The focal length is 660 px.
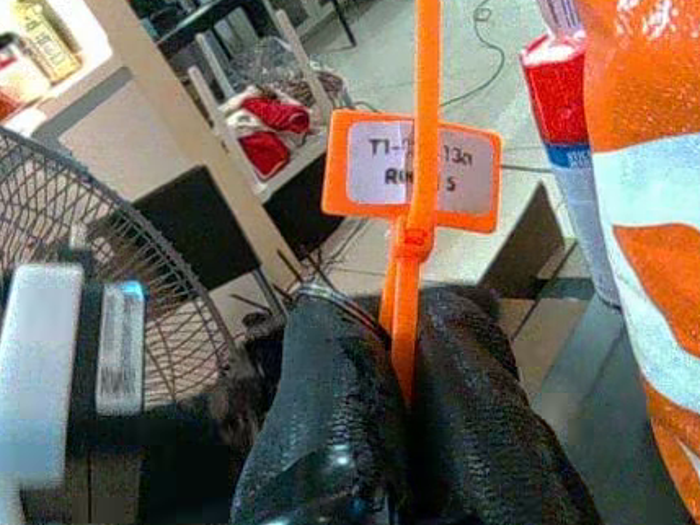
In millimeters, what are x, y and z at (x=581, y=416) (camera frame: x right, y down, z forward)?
(152, 101, 438)

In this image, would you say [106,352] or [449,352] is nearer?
[449,352]

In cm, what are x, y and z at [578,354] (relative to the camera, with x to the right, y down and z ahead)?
(16.4, 6.6, 48.0)

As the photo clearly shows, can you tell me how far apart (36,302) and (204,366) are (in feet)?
1.128

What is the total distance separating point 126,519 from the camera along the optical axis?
0.434 ft

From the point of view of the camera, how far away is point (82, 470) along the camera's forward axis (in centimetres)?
11.9

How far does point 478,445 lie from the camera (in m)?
0.065

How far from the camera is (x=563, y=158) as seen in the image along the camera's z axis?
392 millimetres

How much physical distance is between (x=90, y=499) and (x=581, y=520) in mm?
96

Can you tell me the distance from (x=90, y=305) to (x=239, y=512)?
78 mm

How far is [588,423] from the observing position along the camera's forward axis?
430mm

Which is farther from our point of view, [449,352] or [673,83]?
[673,83]

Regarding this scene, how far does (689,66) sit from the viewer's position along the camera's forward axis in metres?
0.182

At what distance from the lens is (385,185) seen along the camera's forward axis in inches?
3.97

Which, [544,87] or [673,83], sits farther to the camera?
[544,87]

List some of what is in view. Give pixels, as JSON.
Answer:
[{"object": "orange zip tie", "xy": [425, 116]}]

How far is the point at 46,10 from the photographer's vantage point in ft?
4.530

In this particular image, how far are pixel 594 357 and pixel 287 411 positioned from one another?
443 mm
